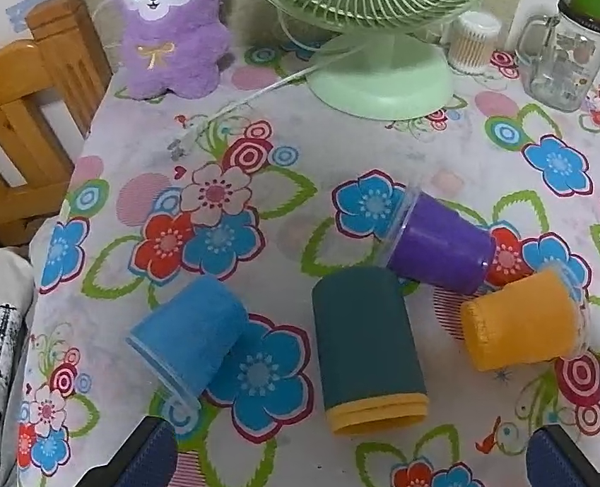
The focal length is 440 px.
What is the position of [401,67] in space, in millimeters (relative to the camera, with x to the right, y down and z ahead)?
(113, -209, 470)

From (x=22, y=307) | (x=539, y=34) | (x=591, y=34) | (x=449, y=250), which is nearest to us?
(x=449, y=250)

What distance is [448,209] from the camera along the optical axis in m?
0.312

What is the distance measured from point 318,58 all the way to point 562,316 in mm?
395

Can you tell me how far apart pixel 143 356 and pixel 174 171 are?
0.222m

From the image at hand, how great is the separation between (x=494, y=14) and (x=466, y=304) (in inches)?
17.65

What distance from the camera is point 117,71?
547 mm

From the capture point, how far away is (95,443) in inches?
11.32

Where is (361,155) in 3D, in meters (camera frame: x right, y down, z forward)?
(0.060, -0.088, 0.424)

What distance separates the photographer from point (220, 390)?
1.008 ft

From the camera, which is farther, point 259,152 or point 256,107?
point 256,107

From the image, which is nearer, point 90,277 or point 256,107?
point 90,277

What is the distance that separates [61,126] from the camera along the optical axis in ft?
2.031

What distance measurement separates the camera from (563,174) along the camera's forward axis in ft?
1.323

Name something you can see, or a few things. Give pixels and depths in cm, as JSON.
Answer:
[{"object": "purple plush toy", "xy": [171, 10], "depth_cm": 40.7}, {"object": "light blue cup", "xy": [188, 337], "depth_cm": 27.2}, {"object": "orange cup", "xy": [521, 325], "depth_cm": 26.2}, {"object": "purple cup", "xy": [441, 245], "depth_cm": 29.7}, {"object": "cotton-swab jar", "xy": [472, 43], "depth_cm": 46.5}]

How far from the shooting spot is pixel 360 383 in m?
0.250

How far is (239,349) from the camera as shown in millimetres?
324

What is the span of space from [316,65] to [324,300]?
30.4 cm
